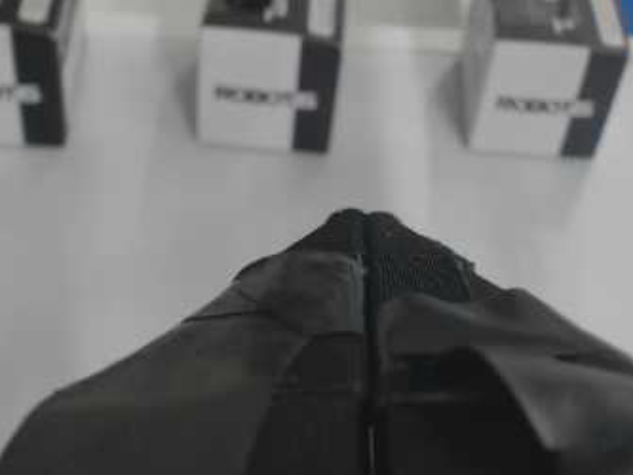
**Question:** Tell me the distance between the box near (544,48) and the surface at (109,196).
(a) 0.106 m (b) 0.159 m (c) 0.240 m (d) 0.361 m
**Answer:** (b)

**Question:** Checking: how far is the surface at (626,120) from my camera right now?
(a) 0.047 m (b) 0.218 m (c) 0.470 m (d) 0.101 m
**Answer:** (c)

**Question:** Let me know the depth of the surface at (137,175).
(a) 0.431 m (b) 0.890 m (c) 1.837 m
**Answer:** (a)

